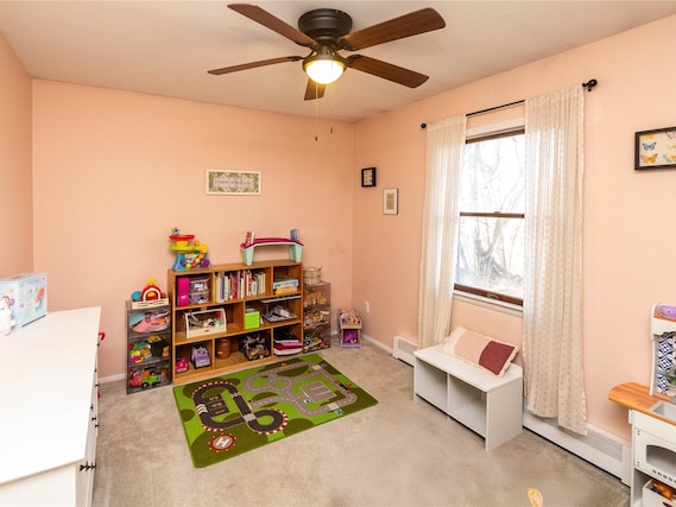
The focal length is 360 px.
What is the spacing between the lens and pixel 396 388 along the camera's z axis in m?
3.13

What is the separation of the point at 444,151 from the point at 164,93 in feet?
8.03

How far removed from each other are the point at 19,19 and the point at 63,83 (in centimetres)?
101

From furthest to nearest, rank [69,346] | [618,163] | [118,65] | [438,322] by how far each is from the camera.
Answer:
[438,322] → [118,65] → [618,163] → [69,346]

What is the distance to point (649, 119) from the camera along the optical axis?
1966 millimetres

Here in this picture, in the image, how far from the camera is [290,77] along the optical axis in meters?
2.76

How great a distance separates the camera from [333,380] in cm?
323

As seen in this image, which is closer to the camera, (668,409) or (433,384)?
(668,409)

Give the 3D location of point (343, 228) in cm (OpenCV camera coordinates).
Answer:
(7, -30, 434)

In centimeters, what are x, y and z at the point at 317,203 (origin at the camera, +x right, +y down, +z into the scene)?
(-23, -57, 413)

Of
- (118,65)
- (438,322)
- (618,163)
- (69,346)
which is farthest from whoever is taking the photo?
(438,322)

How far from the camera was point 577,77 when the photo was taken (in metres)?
2.24

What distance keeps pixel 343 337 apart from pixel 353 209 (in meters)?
1.50

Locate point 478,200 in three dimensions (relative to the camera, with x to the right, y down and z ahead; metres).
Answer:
(1.13, -0.43, 2.96)

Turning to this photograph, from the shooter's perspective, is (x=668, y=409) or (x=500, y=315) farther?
(x=500, y=315)

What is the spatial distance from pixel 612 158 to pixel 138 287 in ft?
12.0

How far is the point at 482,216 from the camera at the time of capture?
2.92 metres

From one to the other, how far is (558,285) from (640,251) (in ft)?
1.50

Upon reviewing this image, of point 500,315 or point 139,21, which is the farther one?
point 500,315

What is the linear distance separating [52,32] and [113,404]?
2549 mm

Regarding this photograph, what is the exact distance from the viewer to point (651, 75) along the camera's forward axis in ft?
6.39

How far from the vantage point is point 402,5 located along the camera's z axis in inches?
70.0

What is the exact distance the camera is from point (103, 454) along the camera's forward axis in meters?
2.21
